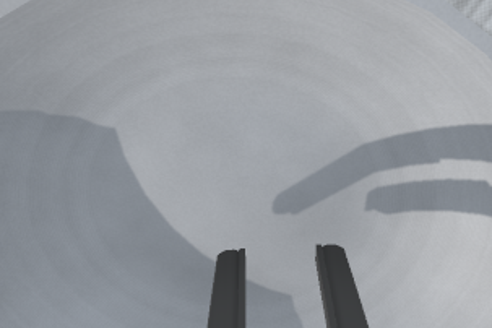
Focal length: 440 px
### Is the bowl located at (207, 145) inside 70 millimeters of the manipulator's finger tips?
Yep.

